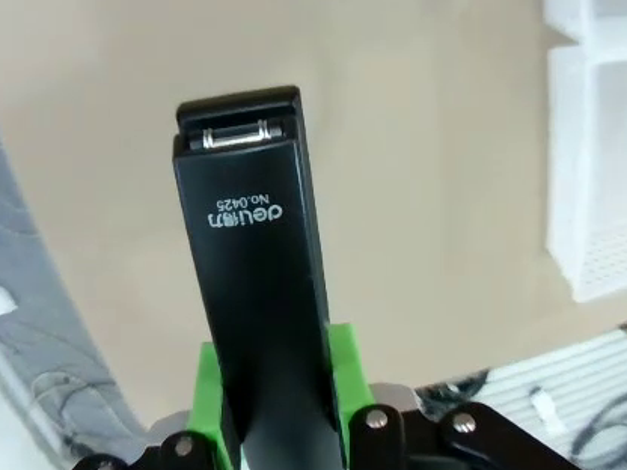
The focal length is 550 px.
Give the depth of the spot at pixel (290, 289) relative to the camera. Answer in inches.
About 4.8in from the camera.
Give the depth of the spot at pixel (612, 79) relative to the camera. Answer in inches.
About 18.0in from the camera.
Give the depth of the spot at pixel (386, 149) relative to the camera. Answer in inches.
About 17.0in from the camera.
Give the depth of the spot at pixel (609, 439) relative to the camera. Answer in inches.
About 39.8in from the camera.
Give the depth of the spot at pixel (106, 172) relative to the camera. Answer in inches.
About 14.8in from the camera.
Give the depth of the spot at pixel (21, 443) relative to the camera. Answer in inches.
About 54.8in from the camera.
